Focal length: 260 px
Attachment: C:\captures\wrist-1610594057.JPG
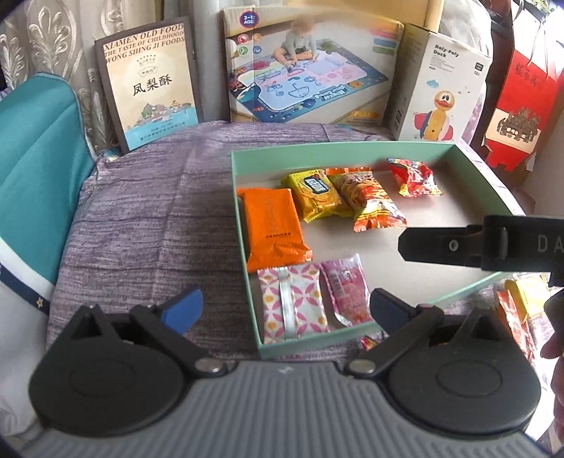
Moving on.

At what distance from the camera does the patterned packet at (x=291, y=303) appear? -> 24.2 cm
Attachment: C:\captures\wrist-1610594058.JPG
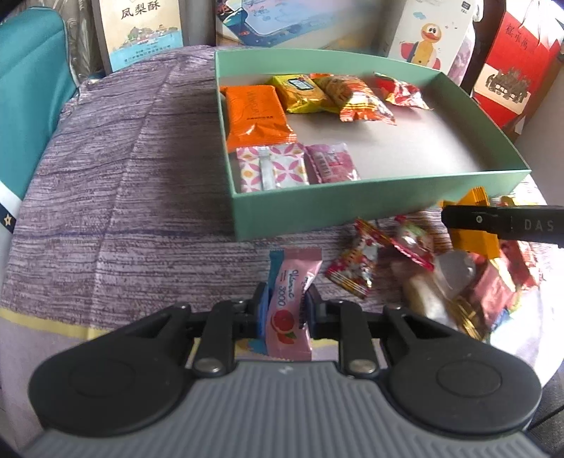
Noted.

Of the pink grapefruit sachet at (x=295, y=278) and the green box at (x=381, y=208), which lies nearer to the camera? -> the pink grapefruit sachet
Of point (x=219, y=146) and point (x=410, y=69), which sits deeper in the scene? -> point (x=410, y=69)
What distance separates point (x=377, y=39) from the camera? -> 40.7 cm
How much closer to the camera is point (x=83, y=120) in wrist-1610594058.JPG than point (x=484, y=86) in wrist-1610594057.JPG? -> 19.4 cm
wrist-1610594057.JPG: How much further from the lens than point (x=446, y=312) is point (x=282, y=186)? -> 9.7 cm
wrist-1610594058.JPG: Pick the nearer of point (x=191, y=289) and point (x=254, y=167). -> point (x=191, y=289)
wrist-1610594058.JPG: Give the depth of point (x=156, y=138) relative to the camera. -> 25.5 cm
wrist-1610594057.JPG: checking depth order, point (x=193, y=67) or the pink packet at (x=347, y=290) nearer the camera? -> the pink packet at (x=347, y=290)
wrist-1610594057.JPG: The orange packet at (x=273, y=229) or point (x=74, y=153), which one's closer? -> the orange packet at (x=273, y=229)
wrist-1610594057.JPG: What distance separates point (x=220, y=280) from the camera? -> 27.0 cm
